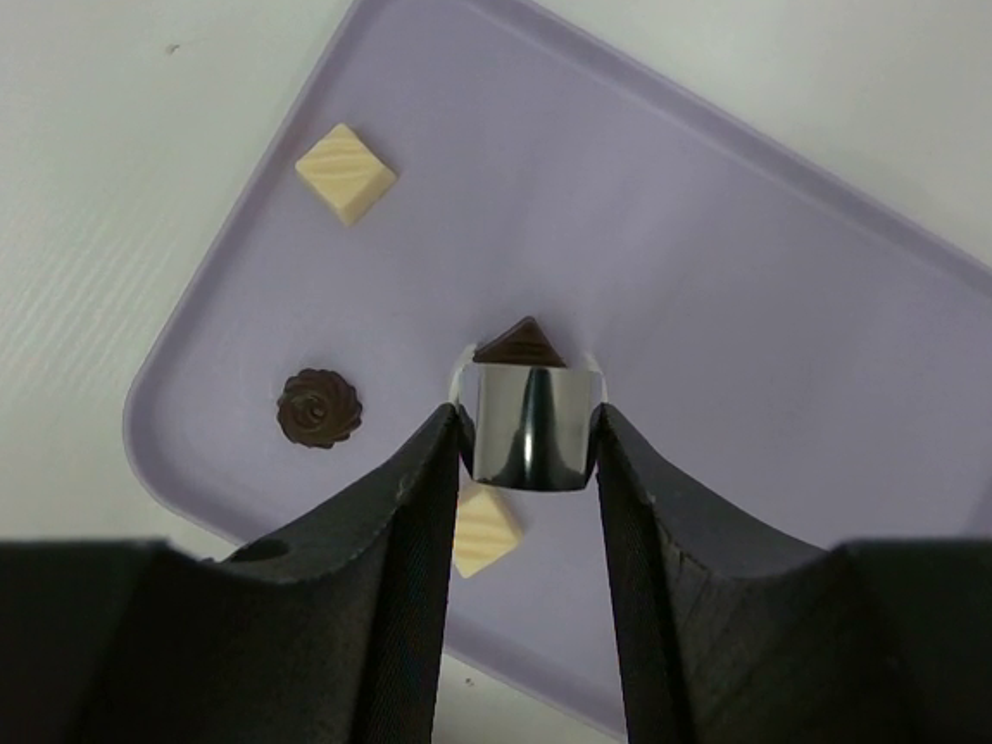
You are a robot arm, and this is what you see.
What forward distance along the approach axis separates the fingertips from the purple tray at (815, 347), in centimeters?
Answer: 8.4cm
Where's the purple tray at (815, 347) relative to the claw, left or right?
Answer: right
